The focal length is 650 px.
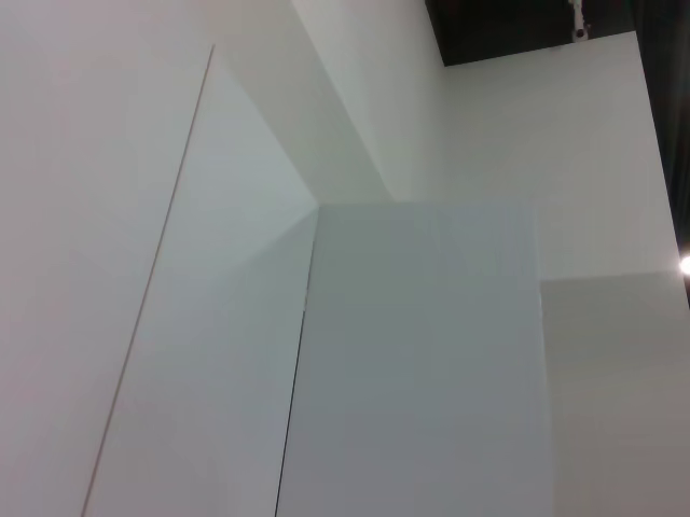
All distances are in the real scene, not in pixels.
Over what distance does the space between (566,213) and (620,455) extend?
824mm

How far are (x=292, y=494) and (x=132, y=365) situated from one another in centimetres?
42.3

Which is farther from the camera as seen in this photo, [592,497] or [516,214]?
[592,497]

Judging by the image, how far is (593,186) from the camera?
7.538 ft

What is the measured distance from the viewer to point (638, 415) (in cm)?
191.6

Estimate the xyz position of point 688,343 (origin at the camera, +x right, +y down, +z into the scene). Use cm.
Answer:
(103.8, 24.2, 196.5)

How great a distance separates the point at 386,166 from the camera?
1.865 meters

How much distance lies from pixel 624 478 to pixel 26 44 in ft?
6.018

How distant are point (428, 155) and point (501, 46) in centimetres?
70.2

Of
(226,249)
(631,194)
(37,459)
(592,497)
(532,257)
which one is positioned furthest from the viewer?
(631,194)

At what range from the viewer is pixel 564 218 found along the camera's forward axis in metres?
2.279

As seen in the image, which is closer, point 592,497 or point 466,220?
point 466,220

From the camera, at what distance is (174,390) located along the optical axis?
0.780m

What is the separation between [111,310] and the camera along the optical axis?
68.4 centimetres

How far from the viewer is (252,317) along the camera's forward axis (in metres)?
0.981

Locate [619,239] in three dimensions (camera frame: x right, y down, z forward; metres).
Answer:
(0.923, -0.072, 2.172)

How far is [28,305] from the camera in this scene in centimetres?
58.1

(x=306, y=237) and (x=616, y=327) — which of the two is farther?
(x=616, y=327)

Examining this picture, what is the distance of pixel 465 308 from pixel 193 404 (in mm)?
502

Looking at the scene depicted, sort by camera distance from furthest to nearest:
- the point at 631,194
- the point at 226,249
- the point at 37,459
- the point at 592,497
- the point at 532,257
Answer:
the point at 631,194 > the point at 592,497 > the point at 532,257 > the point at 226,249 > the point at 37,459

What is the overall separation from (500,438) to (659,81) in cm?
348.8

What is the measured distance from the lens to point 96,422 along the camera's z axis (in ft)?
2.144

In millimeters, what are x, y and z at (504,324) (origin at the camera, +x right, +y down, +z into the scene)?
(274, 105, 1086)
